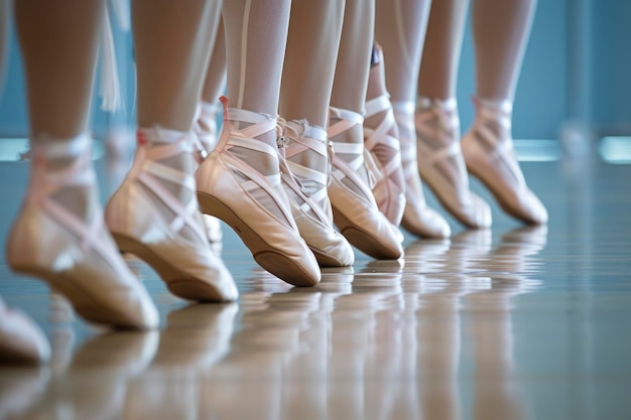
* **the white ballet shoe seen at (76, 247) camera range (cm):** 194.4
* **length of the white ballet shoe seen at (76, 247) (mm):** 240
